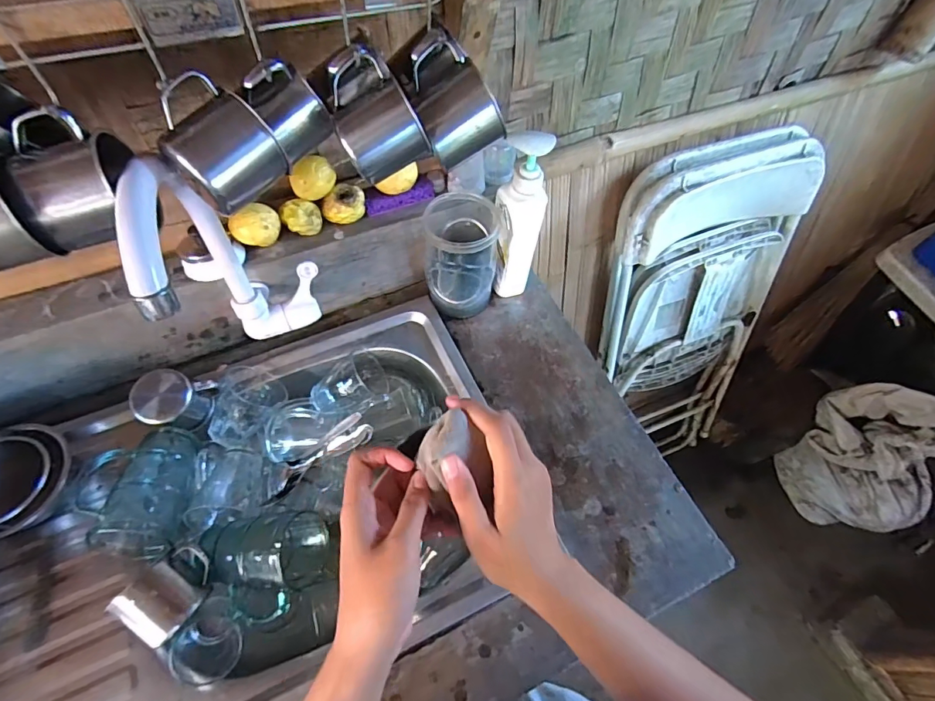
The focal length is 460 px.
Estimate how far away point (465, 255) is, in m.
0.581
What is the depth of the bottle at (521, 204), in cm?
59.8
